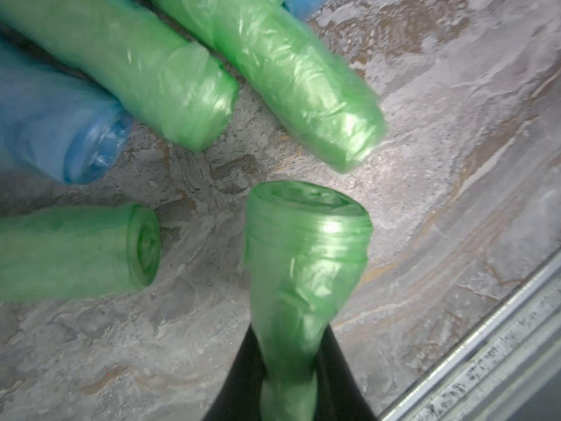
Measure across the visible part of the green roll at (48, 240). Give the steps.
Actual size ~ 3.6 cm
Edges: (46, 208), (54, 298)
Size in pixels = sqrt((54 - 46)**2 + (298 - 208)**2) = 90 px
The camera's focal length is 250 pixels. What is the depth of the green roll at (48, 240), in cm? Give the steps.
Depth = focal length * actual size / size in pixels = 250 * 3.6 / 90 = 10.0 cm
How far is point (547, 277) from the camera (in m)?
0.189
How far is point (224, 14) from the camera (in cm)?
9.1
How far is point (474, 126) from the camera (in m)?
0.154
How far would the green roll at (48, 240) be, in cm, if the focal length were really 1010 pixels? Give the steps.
Depth = focal length * actual size / size in pixels = 1010 * 3.6 / 90 = 40.4 cm
